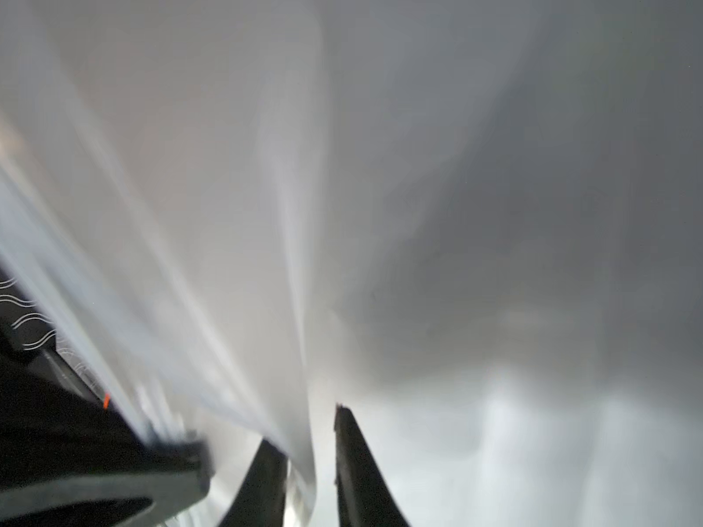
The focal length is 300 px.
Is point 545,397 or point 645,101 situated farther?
point 545,397

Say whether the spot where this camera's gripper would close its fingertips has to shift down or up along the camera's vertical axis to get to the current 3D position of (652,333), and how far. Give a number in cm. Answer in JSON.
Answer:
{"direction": "up", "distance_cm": 2.5}

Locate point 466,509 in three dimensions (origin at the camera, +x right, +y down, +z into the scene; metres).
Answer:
(0.058, 0.119, 0.164)

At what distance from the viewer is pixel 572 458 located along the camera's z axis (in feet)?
0.46

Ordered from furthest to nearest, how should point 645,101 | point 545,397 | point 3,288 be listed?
point 3,288, point 545,397, point 645,101

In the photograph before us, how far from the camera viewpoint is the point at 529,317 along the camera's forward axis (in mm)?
146

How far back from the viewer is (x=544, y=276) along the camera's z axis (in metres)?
0.14

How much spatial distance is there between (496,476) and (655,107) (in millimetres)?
159

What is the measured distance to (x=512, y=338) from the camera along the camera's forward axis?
150 mm

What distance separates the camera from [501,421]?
0.15 meters

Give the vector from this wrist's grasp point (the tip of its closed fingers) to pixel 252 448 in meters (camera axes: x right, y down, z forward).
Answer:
(-0.047, 0.052, 0.073)

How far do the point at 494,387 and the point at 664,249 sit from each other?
0.268 ft

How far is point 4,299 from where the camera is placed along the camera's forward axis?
46.5cm

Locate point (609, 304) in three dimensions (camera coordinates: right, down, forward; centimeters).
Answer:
(10.1, 1.5, 13.2)

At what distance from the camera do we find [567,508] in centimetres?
14.3

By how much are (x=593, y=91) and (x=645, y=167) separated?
0.03 meters

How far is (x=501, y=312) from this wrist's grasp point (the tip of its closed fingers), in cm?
10.3

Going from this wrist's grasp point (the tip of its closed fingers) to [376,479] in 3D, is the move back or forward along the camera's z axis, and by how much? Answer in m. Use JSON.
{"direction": "back", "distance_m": 0.027}

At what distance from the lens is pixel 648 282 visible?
127mm

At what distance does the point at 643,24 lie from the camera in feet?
0.40

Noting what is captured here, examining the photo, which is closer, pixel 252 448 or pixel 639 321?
pixel 639 321

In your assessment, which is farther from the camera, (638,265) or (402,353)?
(402,353)

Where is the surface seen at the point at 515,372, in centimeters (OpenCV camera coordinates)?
(7.5, 4.7, 15.0)

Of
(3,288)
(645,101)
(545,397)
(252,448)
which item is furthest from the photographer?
(3,288)
